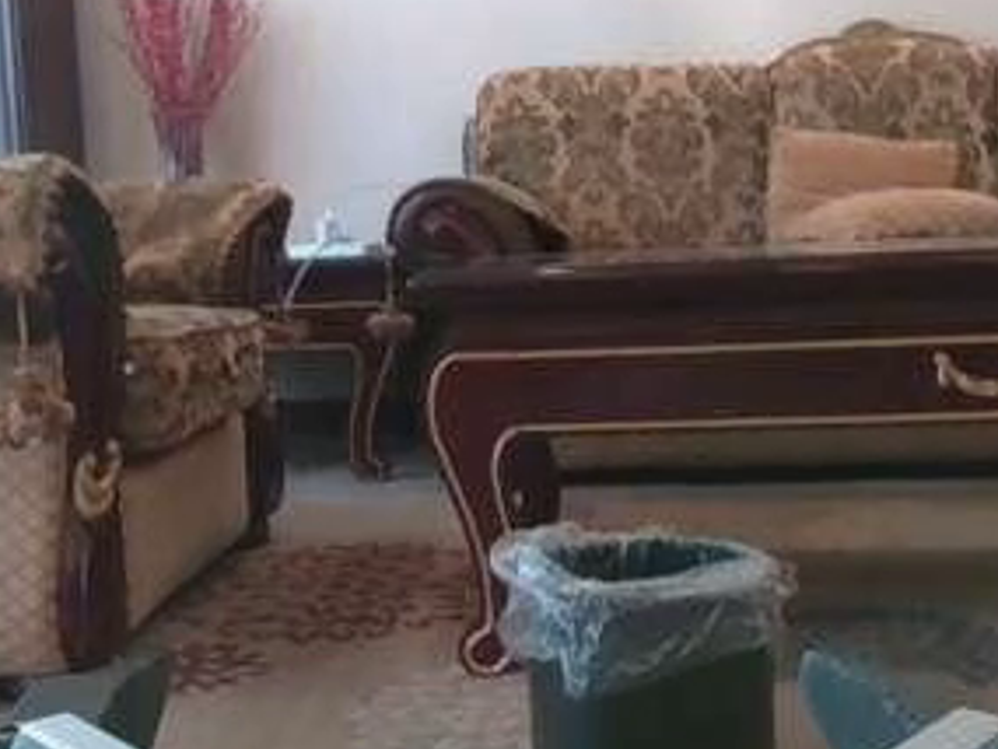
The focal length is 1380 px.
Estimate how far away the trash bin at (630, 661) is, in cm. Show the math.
Physical size ≈ 21.2 cm
Endpoints: (527, 661), (775, 661)
Apparent size = 775 - 527 = 248 px
Depth = focal length · physical size / apparent size = 1380 · 21.2 / 248 = 118.0 cm
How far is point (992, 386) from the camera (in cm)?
163.5
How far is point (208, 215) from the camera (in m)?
2.419
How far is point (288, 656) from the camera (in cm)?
187.1
